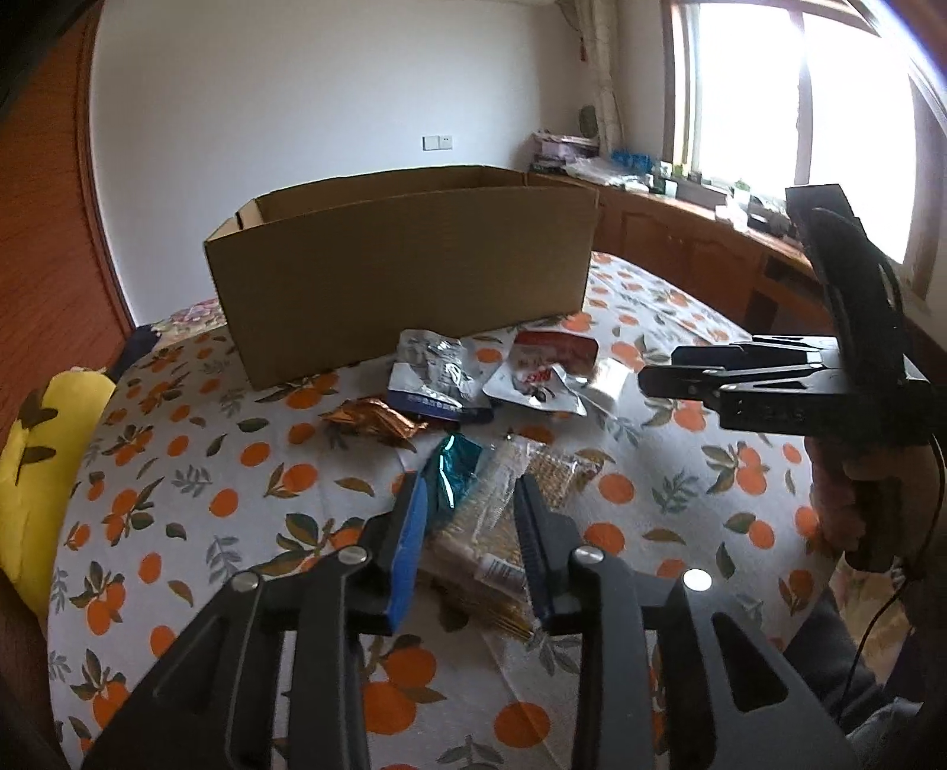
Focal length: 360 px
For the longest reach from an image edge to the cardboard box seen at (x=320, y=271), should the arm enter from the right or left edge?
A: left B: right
B
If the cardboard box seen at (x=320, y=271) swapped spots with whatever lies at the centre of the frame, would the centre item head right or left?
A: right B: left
B
